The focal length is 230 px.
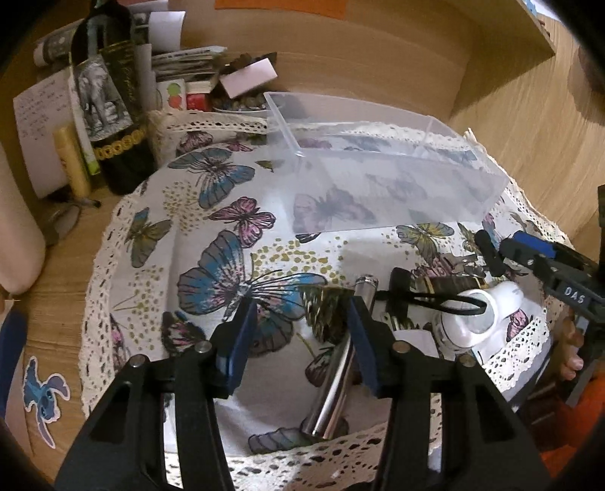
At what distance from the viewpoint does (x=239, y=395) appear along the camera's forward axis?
0.099 meters

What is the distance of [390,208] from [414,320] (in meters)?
0.091

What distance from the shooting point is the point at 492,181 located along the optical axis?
180mm

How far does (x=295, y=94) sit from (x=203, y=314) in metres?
0.239

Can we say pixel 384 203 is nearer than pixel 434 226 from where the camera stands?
Yes

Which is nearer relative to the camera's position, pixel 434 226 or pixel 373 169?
pixel 373 169

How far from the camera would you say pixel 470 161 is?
0.758 ft

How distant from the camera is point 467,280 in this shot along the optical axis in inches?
6.29

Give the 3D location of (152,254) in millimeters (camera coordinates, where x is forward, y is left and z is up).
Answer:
(145, 110, -8)

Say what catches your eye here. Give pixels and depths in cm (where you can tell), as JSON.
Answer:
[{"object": "dark wine bottle", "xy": [110, 98]}, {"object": "clear plastic box", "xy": [382, 166]}, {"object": "butterfly cloth", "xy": [227, 235], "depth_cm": 16.8}, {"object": "silver metal cylinder", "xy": [336, 374], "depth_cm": 10.5}]

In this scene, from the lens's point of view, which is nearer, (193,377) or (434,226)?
(193,377)

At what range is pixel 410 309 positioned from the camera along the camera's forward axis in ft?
0.485

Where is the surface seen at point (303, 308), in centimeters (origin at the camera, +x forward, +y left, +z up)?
(14.1, 0.0, -4.0)

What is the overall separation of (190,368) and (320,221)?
0.446 feet

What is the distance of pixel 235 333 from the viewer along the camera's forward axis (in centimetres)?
8.2

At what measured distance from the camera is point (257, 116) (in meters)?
0.260

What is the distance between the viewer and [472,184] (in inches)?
6.99

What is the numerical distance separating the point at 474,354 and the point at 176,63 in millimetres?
391
